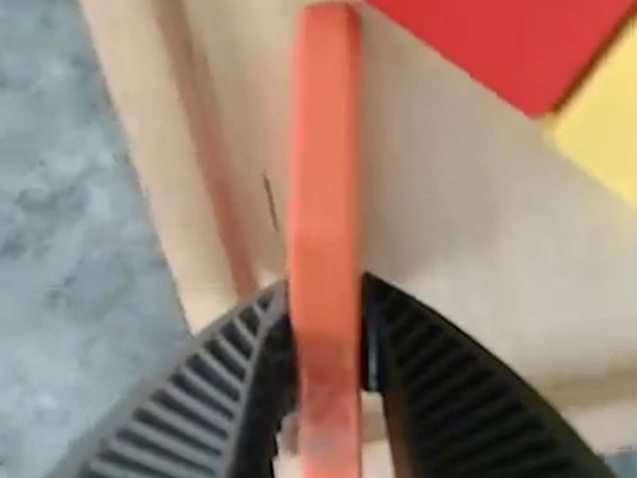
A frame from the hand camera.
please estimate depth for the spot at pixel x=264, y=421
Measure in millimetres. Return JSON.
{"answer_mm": 99}
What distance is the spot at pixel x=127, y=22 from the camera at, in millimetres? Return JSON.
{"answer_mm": 107}
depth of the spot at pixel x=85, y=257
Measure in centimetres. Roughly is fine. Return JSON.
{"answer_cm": 13}
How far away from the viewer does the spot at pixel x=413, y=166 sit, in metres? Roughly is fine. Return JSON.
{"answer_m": 0.12}
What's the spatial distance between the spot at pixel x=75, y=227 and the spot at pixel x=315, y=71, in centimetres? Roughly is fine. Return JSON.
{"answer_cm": 5}
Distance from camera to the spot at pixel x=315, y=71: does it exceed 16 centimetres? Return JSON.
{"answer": false}
